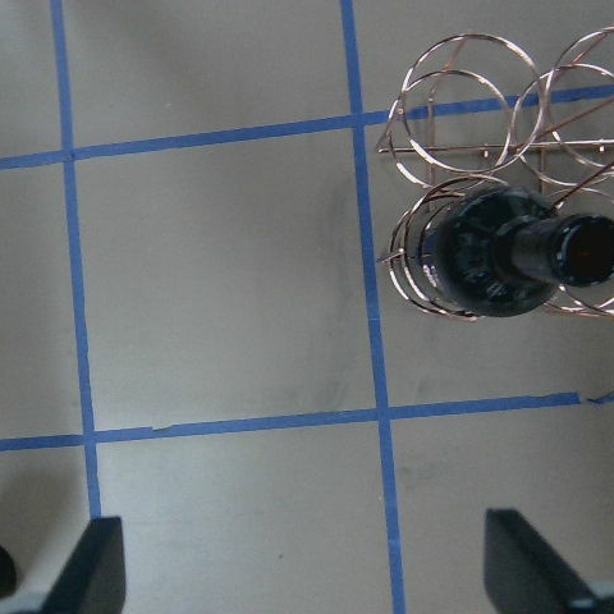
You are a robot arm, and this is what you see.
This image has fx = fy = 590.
Q1. Give the vertical distance between the gripper's pointing direction and the near-black wine bottle at (504, 255) in the hand-mounted camera view.
(a) down 72 mm
(b) up 72 mm
A1. b

Q2. Find the distance between the near-black wine bottle at (504, 255) and the camera.
(a) 444 mm
(b) 277 mm
A2. b

Q3. how much to nudge the hand left or right for the near-black wine bottle at (504, 255)
(a) left 104 mm
(b) right 104 mm
A3. b

